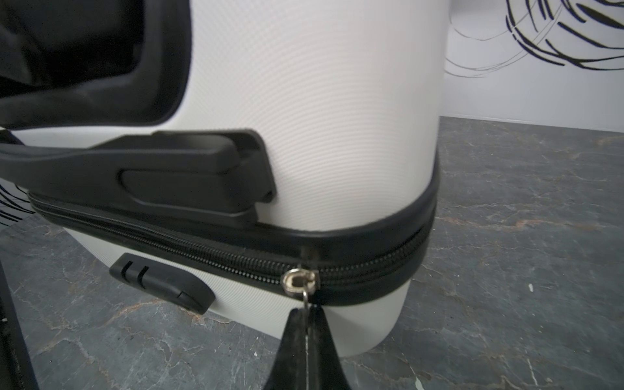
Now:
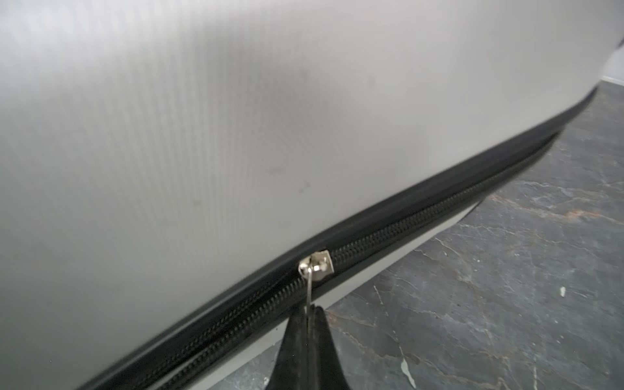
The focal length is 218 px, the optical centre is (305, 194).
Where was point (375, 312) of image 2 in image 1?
[383, 339]
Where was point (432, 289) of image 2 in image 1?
[426, 308]
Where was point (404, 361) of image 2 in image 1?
[417, 379]
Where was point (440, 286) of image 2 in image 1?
[432, 304]
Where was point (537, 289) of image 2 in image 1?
[510, 290]
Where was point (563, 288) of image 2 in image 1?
[530, 284]
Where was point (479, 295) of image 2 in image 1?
[466, 305]
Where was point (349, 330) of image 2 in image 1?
[362, 362]
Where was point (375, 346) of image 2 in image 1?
[389, 371]
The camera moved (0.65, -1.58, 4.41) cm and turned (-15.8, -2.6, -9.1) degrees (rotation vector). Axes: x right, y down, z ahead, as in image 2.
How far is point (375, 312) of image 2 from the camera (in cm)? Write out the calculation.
Match in image 1: (383, 339)
Lens distortion: small, but non-square pixels can throw off triangulation
Estimated depth ≈ 18.3 cm
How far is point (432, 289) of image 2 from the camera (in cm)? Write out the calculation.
Match in image 1: (426, 308)
Lens distortion: small, but non-square pixels can throw off triangulation
Estimated depth ≈ 19.1 cm
